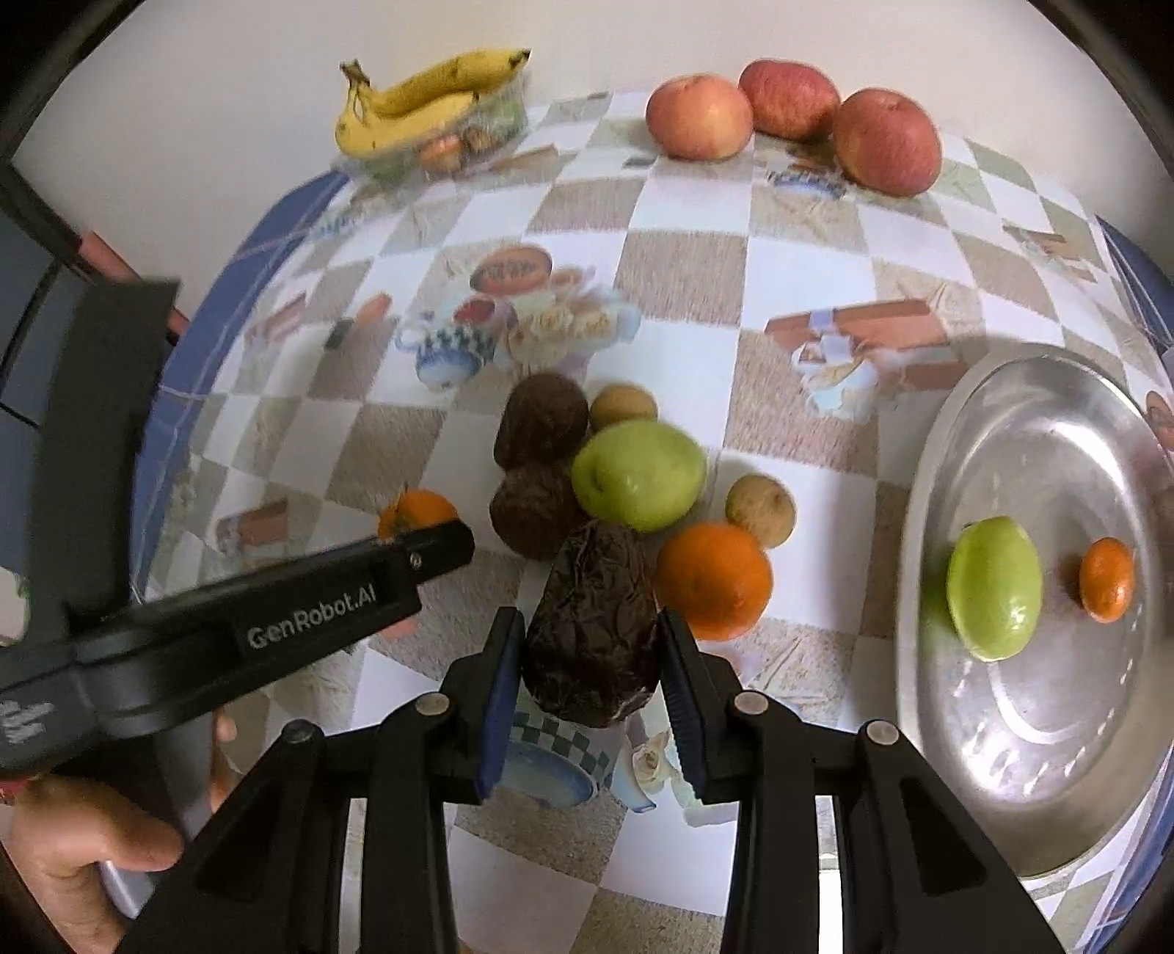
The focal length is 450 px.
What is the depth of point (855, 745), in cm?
6.6
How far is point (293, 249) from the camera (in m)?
0.359
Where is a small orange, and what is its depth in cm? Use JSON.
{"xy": [711, 574], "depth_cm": 13.0}
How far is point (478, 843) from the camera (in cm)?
14.7
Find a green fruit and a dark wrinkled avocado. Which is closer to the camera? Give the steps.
Green fruit: at (637, 475), depth: about 13.5 cm
Dark wrinkled avocado: at (588, 650), depth: about 10.2 cm
Comparison: 10.2 < 13.5
Closer: dark wrinkled avocado
